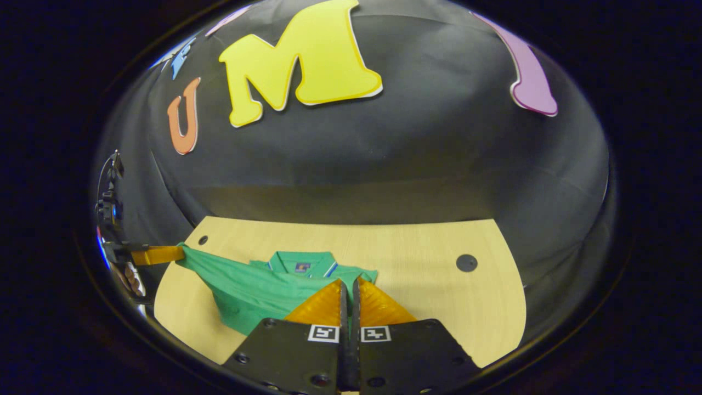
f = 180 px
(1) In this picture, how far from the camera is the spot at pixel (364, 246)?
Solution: 44.6 centimetres.
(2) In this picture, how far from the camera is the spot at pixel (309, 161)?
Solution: 37.3 centimetres.
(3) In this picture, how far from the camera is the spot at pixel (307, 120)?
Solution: 30.6 centimetres.
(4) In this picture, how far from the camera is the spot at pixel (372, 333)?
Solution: 6.3 centimetres.
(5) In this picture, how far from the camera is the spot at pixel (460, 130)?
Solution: 26.4 centimetres.
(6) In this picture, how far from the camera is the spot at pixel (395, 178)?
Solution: 37.2 centimetres.
